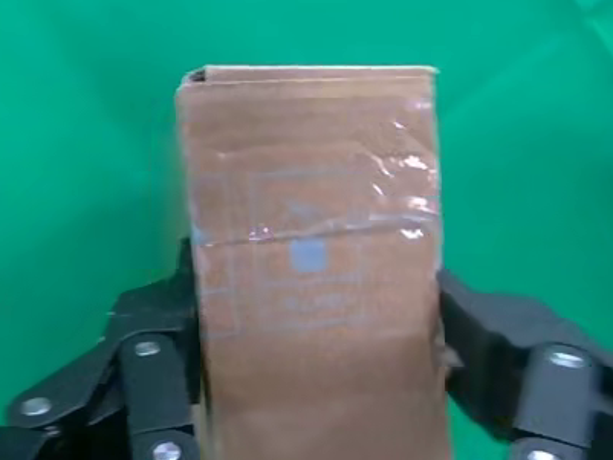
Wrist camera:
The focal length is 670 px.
Looking at this photo, what's the depth of pixel (549, 184)? Use a full sentence.

The distance from the camera to pixel (549, 184) comes out to 421 mm.

Looking at this photo, what's the depth of pixel (610, 29)? Use a full sentence.

The distance from the camera to pixel (610, 29) comes out to 426 mm.

Looking at this photo, what's the depth of pixel (607, 98)? Use a full sentence.

The distance from the camera to pixel (607, 98) comes out to 428 mm.

Looking at this photo, what's the depth of pixel (104, 84)? Use a full sentence.

The distance from the camera to pixel (104, 84) comes out to 354 mm.

Looking at this photo, what's the depth of pixel (0, 22)? Use a full sentence.

The distance from the camera to pixel (0, 22) comes out to 341 mm.

